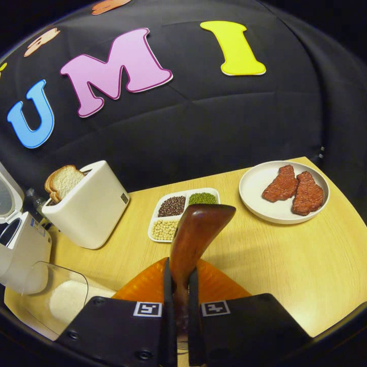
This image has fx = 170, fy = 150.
Please report the distance between the lens and the table @ (301, 260).
about 17.5 cm

Can you tell how far the toaster @ (88, 206) is from the camera?
about 31.9 cm

What's the camera's distance to the wooden spoon @ (196, 234)?
about 8.9 cm

Which of the two, the plate @ (254, 191) or pixel (124, 156), is further from the camera?
pixel (124, 156)

What's the depth to pixel (145, 240)?
about 32.5 cm

what depth is pixel (261, 254) at
about 21.5 cm

